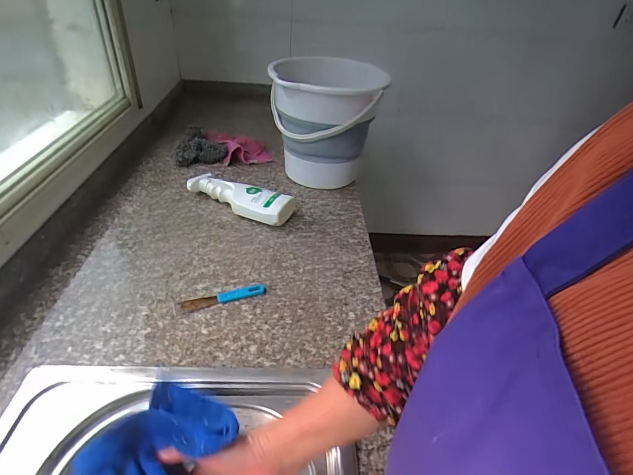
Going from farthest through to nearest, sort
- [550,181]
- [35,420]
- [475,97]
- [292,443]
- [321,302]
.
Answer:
[475,97], [321,302], [35,420], [292,443], [550,181]

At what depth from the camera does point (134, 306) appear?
526 mm

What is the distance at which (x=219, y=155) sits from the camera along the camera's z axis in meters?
0.824

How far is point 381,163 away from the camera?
4.295 ft

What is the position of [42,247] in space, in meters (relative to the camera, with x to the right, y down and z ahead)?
(-0.427, 0.016, 0.561)

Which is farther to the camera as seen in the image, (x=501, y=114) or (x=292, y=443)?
(x=501, y=114)

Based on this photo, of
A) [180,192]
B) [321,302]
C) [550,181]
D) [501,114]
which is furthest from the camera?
[501,114]

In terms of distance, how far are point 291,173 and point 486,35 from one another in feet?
2.424

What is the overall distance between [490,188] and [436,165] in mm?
328

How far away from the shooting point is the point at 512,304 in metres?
0.192

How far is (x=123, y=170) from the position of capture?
2.461ft

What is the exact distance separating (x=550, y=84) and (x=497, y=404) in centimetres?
147.0

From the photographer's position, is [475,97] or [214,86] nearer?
[214,86]

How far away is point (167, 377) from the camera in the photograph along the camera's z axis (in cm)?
44.5

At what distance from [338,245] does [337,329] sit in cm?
18.7

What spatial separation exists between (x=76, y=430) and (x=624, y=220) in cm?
51.1

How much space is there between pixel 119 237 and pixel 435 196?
122.3 cm

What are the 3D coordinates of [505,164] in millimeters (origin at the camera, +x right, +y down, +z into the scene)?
(763, -295, 1454)

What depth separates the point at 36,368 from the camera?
1.428 ft

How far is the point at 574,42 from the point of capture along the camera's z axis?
1202 millimetres

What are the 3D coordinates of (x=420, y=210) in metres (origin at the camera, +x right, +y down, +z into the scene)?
(0.449, -0.114, 1.551)

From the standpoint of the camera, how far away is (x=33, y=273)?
540 millimetres

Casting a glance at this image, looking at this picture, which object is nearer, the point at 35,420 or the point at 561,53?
the point at 35,420
